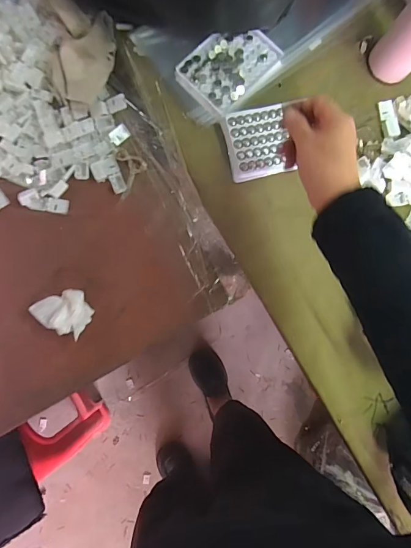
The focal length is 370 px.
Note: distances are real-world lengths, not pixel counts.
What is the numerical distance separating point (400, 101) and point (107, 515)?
53.83 inches

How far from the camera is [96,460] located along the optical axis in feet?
3.790

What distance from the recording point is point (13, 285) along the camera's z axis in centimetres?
51.0

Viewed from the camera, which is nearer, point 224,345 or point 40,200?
point 40,200

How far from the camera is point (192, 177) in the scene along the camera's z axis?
50.6 centimetres

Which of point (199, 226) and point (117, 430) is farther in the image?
point (117, 430)

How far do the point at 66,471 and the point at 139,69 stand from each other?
1.150 metres

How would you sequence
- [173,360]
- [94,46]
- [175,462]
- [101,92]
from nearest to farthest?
[94,46] → [101,92] → [175,462] → [173,360]

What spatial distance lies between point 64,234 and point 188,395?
0.865 metres

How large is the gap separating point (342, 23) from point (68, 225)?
0.494m

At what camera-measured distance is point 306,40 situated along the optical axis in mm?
533

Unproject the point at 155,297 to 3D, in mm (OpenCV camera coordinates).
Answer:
(-72, 34, 522)

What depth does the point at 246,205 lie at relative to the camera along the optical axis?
50.5 centimetres

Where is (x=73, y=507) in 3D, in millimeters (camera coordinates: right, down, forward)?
(-422, 745, 1167)

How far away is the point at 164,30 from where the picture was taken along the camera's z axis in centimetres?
49.4

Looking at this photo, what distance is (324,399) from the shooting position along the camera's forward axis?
1.606ft

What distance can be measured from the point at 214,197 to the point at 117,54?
24.1 cm

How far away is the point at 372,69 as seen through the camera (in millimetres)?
537

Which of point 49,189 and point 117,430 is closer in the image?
point 49,189

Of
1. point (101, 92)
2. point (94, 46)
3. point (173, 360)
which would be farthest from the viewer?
point (173, 360)

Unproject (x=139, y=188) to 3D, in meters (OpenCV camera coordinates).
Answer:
(-0.096, -0.124, 0.532)

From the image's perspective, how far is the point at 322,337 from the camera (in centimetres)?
49.8

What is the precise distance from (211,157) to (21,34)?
312mm
